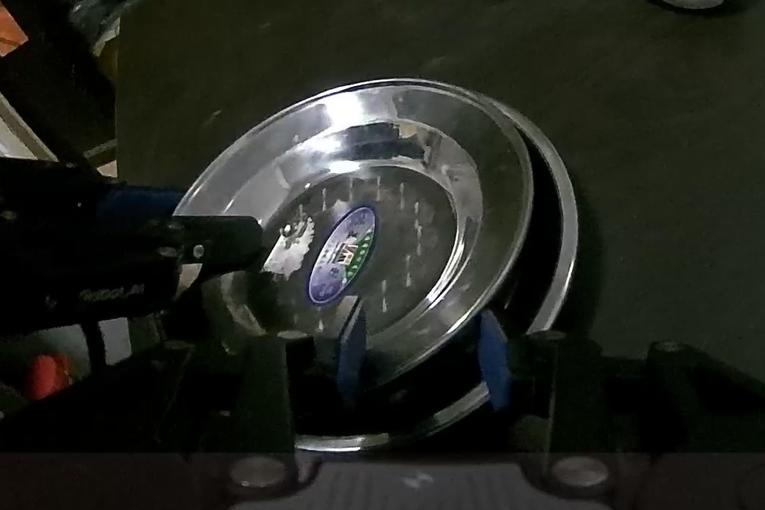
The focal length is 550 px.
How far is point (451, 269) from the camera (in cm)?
17.9
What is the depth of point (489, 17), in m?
0.329
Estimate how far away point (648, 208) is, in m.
0.213
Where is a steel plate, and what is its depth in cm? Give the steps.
Location: (390, 194)
Opposite edges: (235, 318), (511, 121)
Size in the image = √((511 − 235)² + (318 − 121)²) = 339 px
Actual size ≈ 13.1 cm
Distance = focal length × actual size / size in the image = 550 × 13.1 / 339 = 21.3 cm
